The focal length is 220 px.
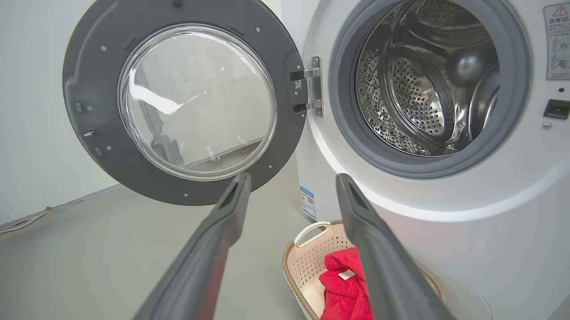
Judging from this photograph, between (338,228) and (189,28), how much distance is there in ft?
1.753

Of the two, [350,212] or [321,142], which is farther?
[321,142]

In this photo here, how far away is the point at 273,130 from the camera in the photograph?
500 mm

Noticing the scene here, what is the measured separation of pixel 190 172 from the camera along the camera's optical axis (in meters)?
0.433

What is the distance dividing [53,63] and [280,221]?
103.5cm

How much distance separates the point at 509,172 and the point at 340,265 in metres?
0.358

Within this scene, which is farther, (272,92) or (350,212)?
(272,92)

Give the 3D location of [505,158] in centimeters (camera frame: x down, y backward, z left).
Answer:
(-2.5, -29.3, -31.5)

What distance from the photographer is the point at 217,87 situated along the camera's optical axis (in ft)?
1.343

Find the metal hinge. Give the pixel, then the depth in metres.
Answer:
(311, 86), 0.498 metres

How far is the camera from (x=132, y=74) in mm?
342

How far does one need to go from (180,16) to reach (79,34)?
153mm

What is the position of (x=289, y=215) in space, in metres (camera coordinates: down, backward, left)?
(0.153, -0.840, -0.019)

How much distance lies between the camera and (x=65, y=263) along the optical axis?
71.7cm

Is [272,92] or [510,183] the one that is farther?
[272,92]

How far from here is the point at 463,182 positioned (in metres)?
0.353

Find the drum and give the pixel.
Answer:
(423, 88)

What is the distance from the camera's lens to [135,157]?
391 mm

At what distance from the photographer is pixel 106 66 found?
331 mm
